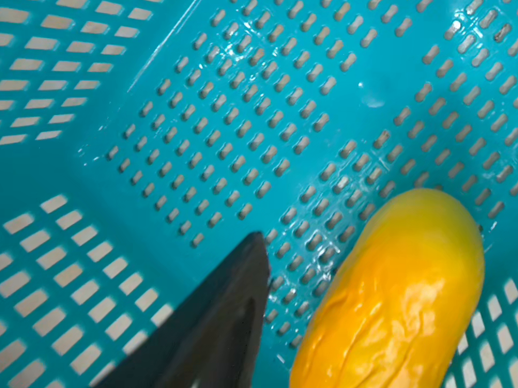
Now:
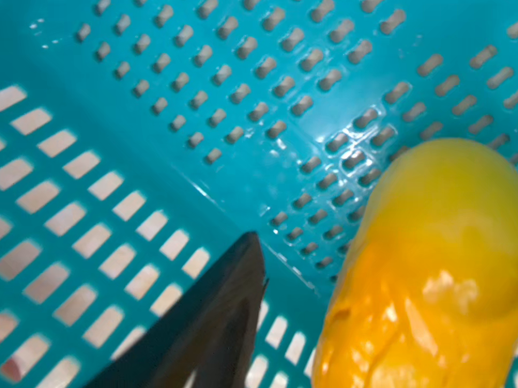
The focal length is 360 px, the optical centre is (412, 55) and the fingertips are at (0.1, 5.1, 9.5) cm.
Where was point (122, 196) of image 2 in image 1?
[126, 276]
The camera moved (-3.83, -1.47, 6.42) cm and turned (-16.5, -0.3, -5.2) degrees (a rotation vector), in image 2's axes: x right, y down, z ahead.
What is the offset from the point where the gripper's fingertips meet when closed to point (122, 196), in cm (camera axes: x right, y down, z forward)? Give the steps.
In image 1: (126, 276)
Lens distortion: small, but non-square pixels can throw off triangulation
Depth: about 13.3 cm
Right of the camera: about -10.7 cm
Down from the camera: about 4.9 cm
From the fingertips = (right, down, depth) - fingertips = (-10.7, 4.9, 13.3) - (0.1, 5.1, 9.5) = (-10.8, -0.2, 3.8) cm
Would the fingertips close on that exact spot? no
